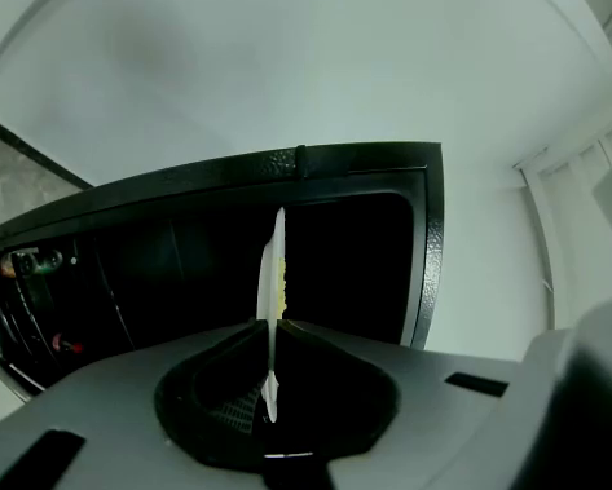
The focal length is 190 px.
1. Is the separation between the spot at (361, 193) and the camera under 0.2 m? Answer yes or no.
yes
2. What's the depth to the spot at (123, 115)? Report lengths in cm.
Approximately 28.4 cm.
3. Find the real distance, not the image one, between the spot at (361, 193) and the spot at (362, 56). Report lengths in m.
My estimate is 0.483 m.
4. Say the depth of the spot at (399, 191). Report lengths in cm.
It's 13.1 cm away.
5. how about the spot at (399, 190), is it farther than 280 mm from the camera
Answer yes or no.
no
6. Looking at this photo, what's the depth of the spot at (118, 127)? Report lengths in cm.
Roughly 29.3 cm from the viewpoint.
